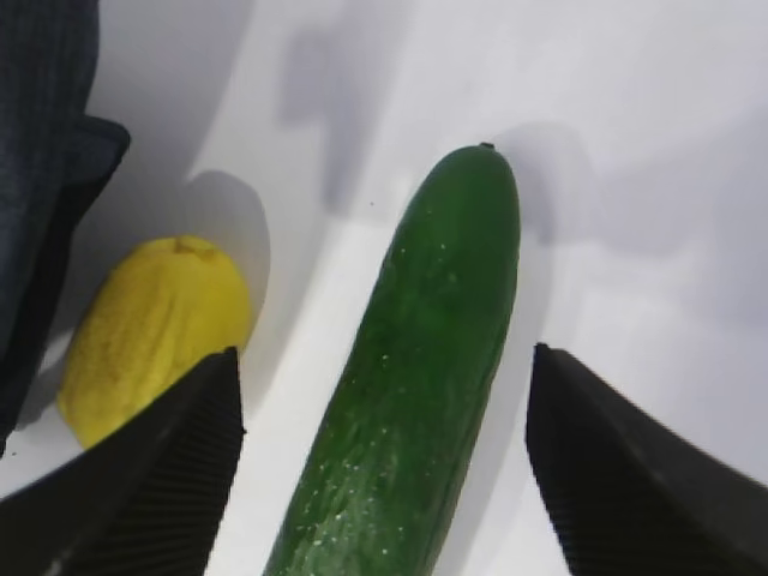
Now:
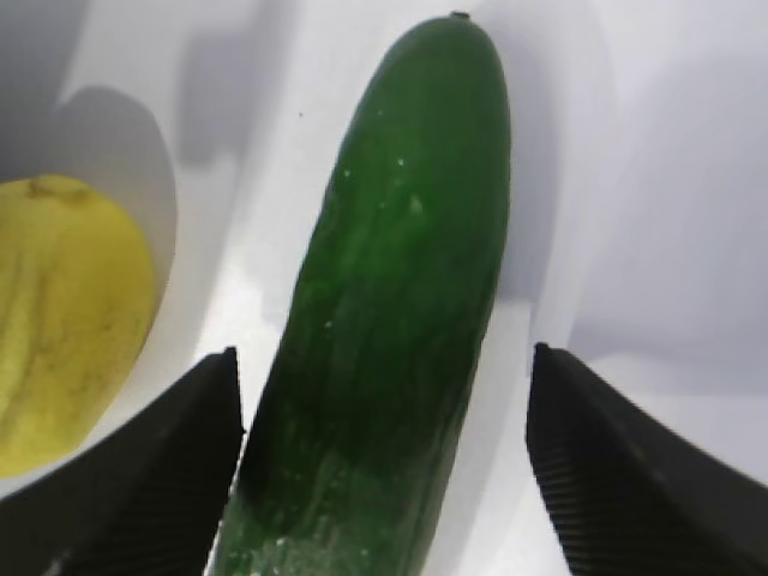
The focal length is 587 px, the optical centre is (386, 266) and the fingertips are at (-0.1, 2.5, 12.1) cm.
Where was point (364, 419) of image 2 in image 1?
[408, 423]
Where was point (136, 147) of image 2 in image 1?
[242, 217]
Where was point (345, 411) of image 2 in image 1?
[395, 416]
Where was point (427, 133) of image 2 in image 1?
[462, 228]
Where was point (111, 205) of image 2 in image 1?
[227, 259]
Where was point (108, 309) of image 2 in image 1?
[220, 338]
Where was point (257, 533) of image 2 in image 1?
[320, 510]
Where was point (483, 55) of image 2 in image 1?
[501, 174]
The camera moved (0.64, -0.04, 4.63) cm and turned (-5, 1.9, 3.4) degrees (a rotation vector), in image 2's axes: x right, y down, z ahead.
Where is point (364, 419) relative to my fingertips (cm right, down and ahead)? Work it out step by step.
Match in image 1: (408, 423)
Lens distortion: small
With the camera's turn undone = (408, 423) rotated by (5, -1.9, -3.4) degrees = (396, 368)
Disparity in y = 368 − 419 = -51 px
Pixels from centre = 368 − 266 = 102 px
Depth = (focal length × move down − pixels from centre × move ahead) ÷ disparity = (587 × (-0.04) − 102 × 4.63) ÷ (-51) = (-23.48 − 472.26) ÷ (-51) = -495.74 ÷ (-51) = 9.7 cm
Right of the camera = (x − centre x) × depth ÷ focal length = (364 − 386) × 9.7 ÷ 587 = -0.4 cm
Down from the camera = (y − centre y) × depth ÷ focal length = (419 − 266) × 9.7 ÷ 587 = 2.5 cm
Offset = (right, down, depth) − fingertips = (-0.4, 2.5, 9.7) − (-0.1, 2.5, 12.1) = (-0.3, 0.0, -2.4) cm
Is that point where the fingertips would close? yes
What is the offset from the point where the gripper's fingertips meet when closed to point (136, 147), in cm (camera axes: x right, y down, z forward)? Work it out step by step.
Match in image 1: (242, 217)
Lens distortion: small
With the camera's turn undone = (242, 217) rotated by (5, -1.9, -3.4) degrees = (215, 174)
Disparity in x = 215 − 136 = 79 px
Pixels from centre = 215 − 386 = -171 px
Depth = (focal length × move right − pixels from centre × move ahead) ÷ disparity = (587 × 0.64 − (-171) × 4.63) ÷ 79 = (375.68 − (-791.73)) ÷ 79 = 1167.41 ÷ 79 = 14.8 cm
Right of the camera = (x − centre x) × depth ÷ focal length = (136 − 386) × 14.8 ÷ 587 = -6.3 cm
Down from the camera = (y − centre y) × depth ÷ focal length = (147 − 266) × 14.8 ÷ 587 = -3.0 cm
Offset = (right, down, depth) − fingertips = (-6.3, -3.0, 14.8) − (-0.1, 2.5, 12.1) = (-6.2, -5.5, 2.7) cm
Is that point where the fingertips would close? no
